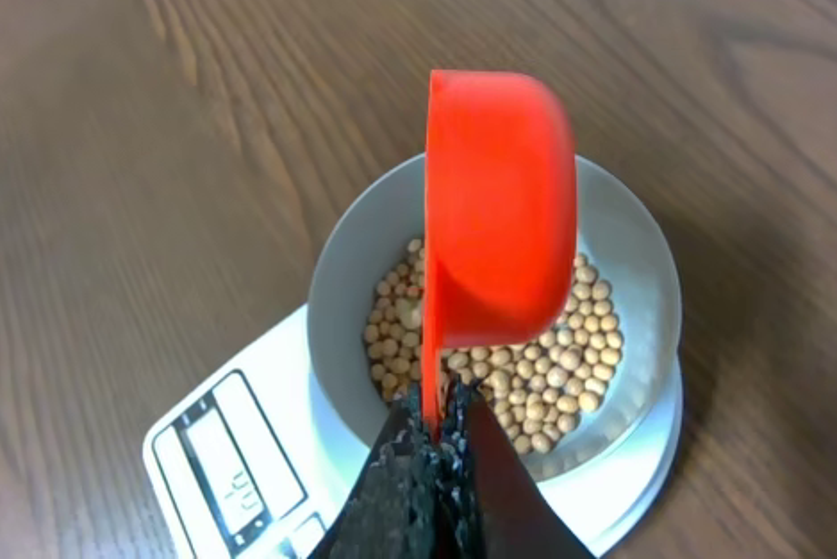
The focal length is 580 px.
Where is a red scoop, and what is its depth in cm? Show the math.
Position in the image: (502, 200)
Edge pixels: (427, 250), (575, 253)
Size in the image = √((575 - 427)² + (253 - 250)²) = 148 px
Actual size ≈ 2.7 cm
Distance from the camera = focal length × actual size / size in the image = 580 × 2.7 / 148 = 10.6 cm
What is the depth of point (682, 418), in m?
0.23
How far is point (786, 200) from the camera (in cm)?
26.5
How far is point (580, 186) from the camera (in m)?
0.21
